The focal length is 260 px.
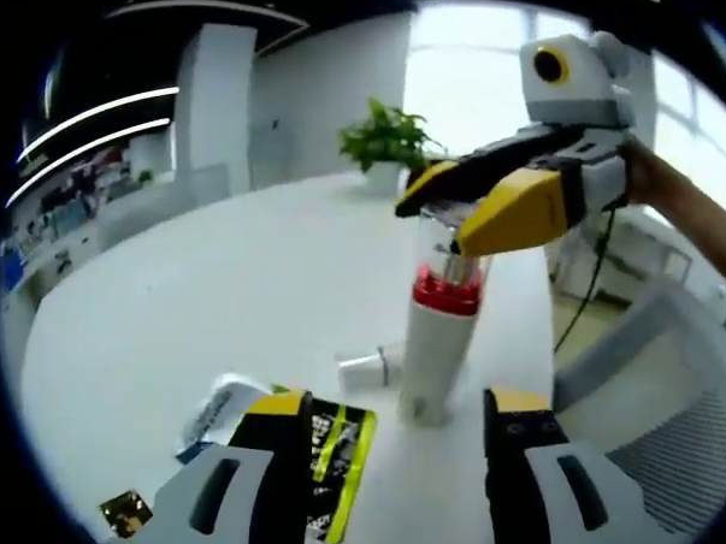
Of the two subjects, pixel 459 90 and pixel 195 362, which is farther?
pixel 459 90

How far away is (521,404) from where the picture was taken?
0.261 feet

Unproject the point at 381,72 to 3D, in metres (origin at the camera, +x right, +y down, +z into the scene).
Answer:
(0.108, -1.875, 1.864)

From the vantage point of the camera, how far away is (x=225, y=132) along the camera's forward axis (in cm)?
203.9

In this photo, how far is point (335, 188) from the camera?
1.06 metres

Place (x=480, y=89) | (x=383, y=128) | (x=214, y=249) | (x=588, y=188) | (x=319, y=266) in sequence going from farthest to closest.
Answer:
1. (x=480, y=89)
2. (x=383, y=128)
3. (x=214, y=249)
4. (x=319, y=266)
5. (x=588, y=188)

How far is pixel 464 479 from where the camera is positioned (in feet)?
0.42

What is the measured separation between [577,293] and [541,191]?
6.955 feet

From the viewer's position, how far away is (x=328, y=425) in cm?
17.5

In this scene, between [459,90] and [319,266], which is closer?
[319,266]

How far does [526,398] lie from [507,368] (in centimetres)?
16.5

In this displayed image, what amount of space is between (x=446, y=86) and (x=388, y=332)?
7.478 feet

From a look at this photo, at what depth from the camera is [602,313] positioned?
130.2cm

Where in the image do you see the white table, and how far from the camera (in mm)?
[195, 313], 299 mm

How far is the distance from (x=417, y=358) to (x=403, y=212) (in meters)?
0.08

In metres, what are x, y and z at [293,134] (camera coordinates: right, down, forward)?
(-0.828, -1.565, 2.543)

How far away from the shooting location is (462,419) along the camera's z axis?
0.18m

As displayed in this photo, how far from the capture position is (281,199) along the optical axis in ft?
2.93
